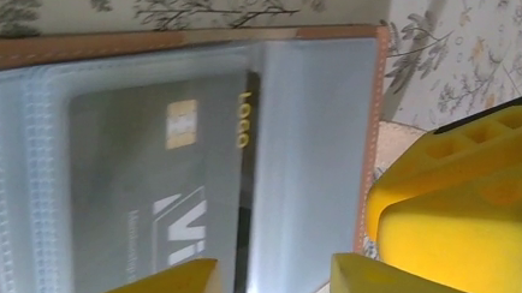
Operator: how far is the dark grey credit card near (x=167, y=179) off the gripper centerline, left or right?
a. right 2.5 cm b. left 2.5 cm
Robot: b
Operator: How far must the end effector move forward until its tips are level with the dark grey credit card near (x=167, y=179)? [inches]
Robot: 0.8 in
